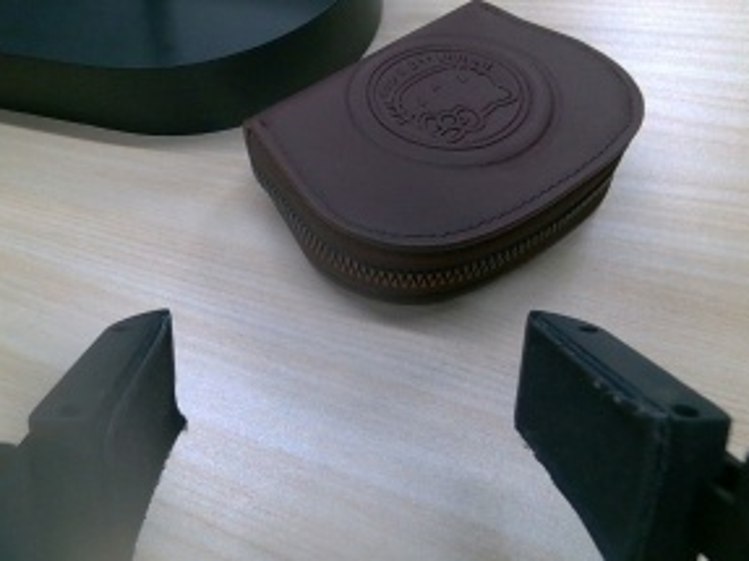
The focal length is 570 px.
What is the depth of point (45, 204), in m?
0.20
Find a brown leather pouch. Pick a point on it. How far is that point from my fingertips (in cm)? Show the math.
Where the fingertips would meet: pixel (341, 345), depth ≈ 11.2 cm
Brown leather pouch: pixel (434, 163), depth ≈ 15.4 cm
Forward = object depth − fingertip depth = 15.4 − 11.2 = 4.2 cm
Right of the fingertips ≈ 2.9 cm
Down from the fingertips ≈ -4.7 cm
Straight-line distance = √(forward² + right² + down²) = √(4.2² + 2.9² + (-4.7)²) = 6.9 cm
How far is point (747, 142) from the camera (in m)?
0.18
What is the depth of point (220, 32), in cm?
24.5
